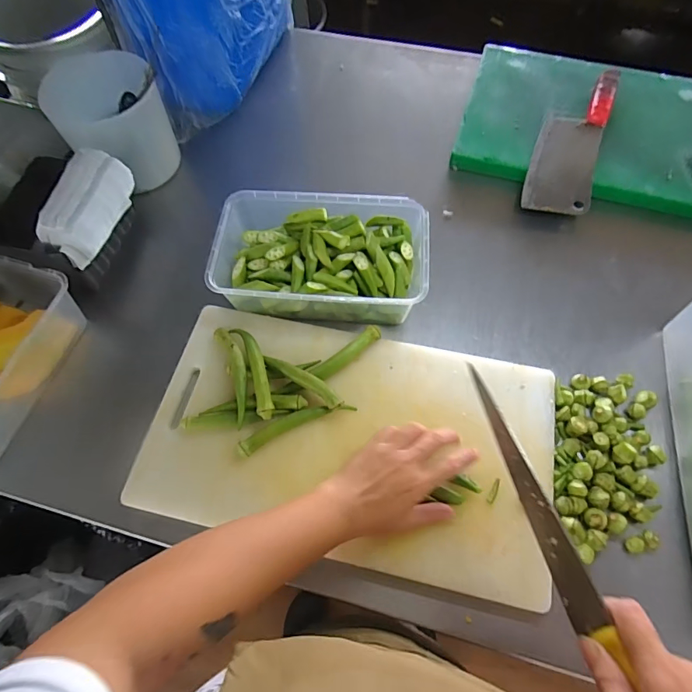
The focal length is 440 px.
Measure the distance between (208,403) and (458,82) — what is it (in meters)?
0.71

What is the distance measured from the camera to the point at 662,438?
49.6cm

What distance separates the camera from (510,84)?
0.74m

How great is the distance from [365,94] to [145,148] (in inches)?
15.51

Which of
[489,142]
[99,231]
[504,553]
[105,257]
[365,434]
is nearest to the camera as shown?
[504,553]

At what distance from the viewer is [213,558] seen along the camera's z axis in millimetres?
323

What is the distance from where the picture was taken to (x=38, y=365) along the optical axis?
1.659 ft

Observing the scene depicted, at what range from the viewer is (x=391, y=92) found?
78.2 cm

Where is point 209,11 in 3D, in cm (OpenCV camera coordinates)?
(-19.1, -46.9, 61.9)

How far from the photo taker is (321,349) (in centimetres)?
53.2

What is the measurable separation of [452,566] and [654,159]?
652mm

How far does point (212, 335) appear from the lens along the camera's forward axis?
0.54 m

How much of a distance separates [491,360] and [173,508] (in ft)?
1.25

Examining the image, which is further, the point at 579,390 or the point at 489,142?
the point at 489,142

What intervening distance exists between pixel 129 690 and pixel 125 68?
0.69 metres

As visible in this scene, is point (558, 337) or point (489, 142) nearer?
point (558, 337)

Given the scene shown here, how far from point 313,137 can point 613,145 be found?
0.48 metres

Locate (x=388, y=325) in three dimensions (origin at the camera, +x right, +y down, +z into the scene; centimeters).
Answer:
(5.4, -2.6, 56.3)

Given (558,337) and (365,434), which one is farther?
(558,337)

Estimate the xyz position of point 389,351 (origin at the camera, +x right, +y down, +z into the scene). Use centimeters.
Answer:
(5.2, 0.6, 52.2)

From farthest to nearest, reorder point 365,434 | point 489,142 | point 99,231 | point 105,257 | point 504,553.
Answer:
point 489,142 → point 105,257 → point 99,231 → point 365,434 → point 504,553

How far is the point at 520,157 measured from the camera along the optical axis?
0.66 metres

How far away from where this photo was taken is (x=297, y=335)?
545mm
